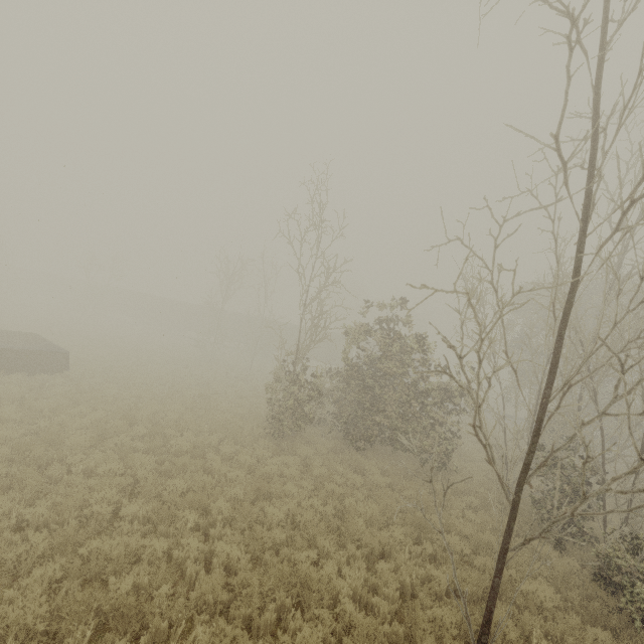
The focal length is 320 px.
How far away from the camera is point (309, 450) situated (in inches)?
499

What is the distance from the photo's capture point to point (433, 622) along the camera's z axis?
18.9ft

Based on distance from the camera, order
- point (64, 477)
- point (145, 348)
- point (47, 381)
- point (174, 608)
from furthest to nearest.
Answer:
1. point (145, 348)
2. point (47, 381)
3. point (64, 477)
4. point (174, 608)

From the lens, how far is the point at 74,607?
471 centimetres

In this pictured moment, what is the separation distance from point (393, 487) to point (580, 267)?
967cm

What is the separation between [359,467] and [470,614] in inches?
243

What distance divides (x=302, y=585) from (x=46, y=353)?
55.9 feet

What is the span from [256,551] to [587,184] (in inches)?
361

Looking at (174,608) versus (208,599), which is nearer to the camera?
(174,608)

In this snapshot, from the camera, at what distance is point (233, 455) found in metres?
11.0

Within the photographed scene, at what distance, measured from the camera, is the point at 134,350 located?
2678 cm

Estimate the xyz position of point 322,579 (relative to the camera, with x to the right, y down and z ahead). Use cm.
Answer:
(1, 506, 634)

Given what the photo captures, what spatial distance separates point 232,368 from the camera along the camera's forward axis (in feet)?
95.8

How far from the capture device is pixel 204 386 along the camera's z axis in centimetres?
1980

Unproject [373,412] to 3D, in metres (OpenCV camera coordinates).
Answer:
(2.17, 3.78, 13.50)

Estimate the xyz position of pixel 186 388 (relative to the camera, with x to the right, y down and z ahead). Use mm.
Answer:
(-7960, 3935, 18938)

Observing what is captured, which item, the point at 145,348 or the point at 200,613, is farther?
the point at 145,348

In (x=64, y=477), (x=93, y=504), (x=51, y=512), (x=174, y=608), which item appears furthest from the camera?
(x=64, y=477)

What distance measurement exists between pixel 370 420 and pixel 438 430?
273 centimetres

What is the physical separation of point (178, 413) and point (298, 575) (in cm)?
972

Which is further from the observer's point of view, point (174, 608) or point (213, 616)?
point (213, 616)
